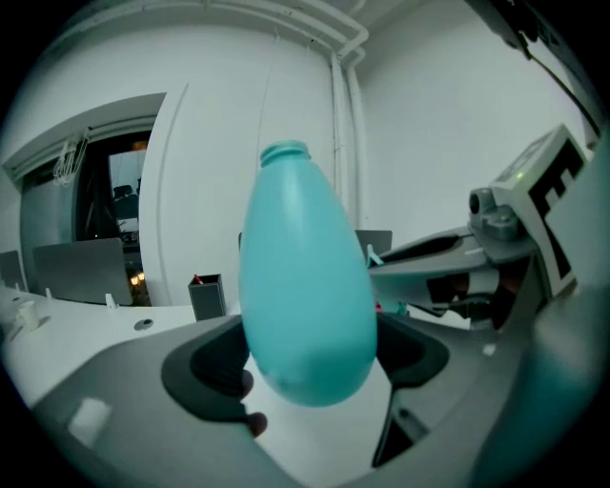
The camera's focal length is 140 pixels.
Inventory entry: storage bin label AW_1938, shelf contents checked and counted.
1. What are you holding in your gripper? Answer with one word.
Bottle
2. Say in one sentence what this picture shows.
A teal bottle with no cap is held up between two gripper fingers in a white-walled room with a white table.
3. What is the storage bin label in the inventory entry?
The storage bin label is AW_1938.
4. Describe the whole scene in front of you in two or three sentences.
My gripper is holding a smooth teal bottle upright in the middle of the view. Behind it is a white table with a dark pen-holder-like container on it, and grey panels stand along the table. The walls are white, with pipes running along them and a dark window on the left.
5. Depth order question: does the spot at x=312, y=374 come after the spot at x=230, y=233 going away from the camera? (Y/N)
N.
6. From where the camera sits, does the spot at x=431, y=224 lie nearer than the spot at x=418, y=244? (Y/N)
N.
7. What is the distance between the camera and the bottle at x=305, y=286, in cm?
4.6 cm.
8. Say which is nearer to the lens: the spot at x=416, y=333 or the spot at x=354, y=162.
The spot at x=416, y=333.
